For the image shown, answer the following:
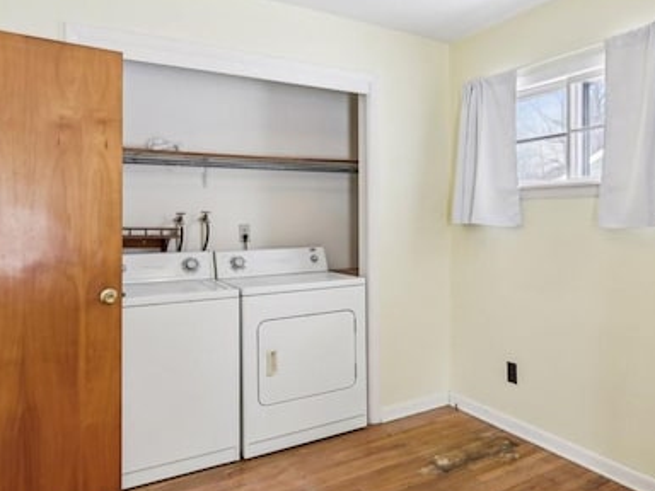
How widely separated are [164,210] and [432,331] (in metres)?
1.84

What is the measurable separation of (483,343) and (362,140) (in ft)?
4.92

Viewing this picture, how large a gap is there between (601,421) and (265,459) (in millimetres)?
1737

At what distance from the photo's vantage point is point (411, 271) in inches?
134

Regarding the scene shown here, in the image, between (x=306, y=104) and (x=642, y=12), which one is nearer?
(x=642, y=12)

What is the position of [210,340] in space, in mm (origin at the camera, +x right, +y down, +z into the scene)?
(-566, 471, 2795)

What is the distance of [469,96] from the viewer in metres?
3.19

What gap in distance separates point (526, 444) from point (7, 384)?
97.8 inches

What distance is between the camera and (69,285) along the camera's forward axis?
8.07 feet

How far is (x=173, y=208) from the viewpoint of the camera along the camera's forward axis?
3.27 metres

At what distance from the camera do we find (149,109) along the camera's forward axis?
320 cm

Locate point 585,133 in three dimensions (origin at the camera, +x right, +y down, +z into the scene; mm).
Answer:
(1359, -586, 2576)

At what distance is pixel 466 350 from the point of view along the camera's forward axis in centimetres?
342

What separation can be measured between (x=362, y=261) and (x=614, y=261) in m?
1.49

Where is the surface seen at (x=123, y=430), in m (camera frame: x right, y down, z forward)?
(-0.91, 0.85, 2.64)

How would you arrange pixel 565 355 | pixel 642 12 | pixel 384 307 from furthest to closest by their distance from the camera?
pixel 384 307
pixel 565 355
pixel 642 12

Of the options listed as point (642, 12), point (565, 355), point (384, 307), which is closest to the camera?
point (642, 12)

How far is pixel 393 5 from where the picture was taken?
2.89m

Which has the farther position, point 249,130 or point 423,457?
point 249,130

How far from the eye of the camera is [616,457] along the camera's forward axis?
7.90 ft

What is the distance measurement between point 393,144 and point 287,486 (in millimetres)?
2012

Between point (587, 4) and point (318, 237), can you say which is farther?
point (318, 237)

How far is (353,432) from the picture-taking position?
3182 millimetres
